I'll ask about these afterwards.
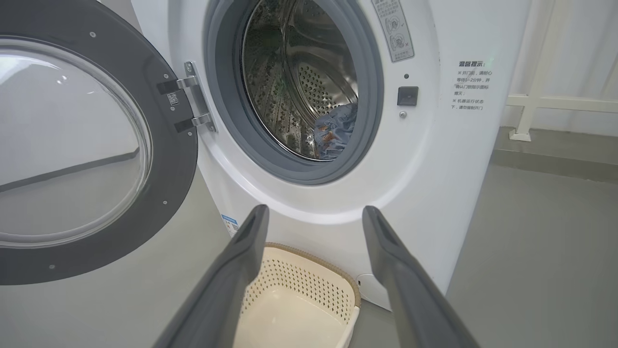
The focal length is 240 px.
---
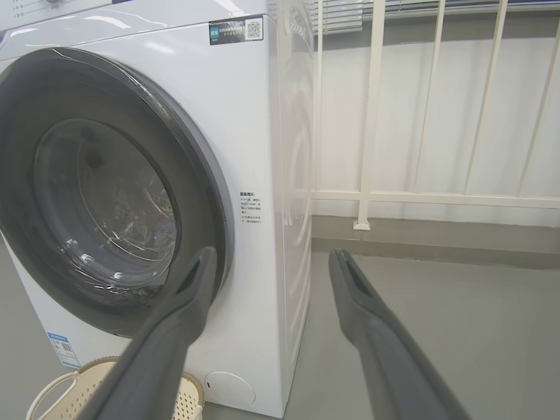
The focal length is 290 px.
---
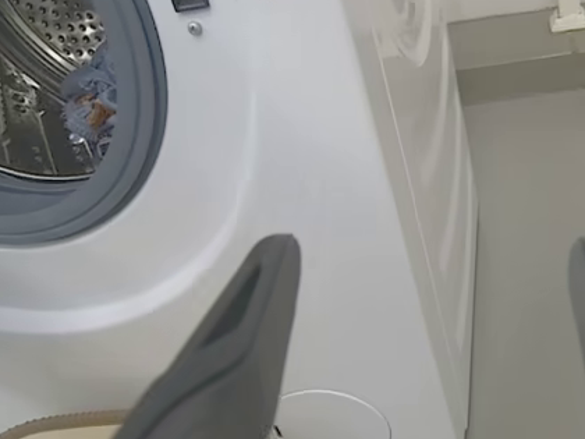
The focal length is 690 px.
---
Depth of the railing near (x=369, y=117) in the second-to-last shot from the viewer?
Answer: around 46.5 inches
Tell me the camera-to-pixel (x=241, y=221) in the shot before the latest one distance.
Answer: around 16.2 inches
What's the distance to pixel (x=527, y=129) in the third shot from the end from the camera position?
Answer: around 35.9 inches
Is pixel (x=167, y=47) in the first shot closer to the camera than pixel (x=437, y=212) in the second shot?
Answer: yes
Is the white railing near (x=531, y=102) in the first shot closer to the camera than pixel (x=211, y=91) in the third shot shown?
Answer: no
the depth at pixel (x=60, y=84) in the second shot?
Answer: around 14.5 inches
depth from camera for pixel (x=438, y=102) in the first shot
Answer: around 10.0 inches
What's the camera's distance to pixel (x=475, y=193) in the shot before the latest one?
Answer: around 49.2 inches
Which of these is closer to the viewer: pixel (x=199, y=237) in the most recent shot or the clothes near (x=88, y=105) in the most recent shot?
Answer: pixel (x=199, y=237) in the most recent shot
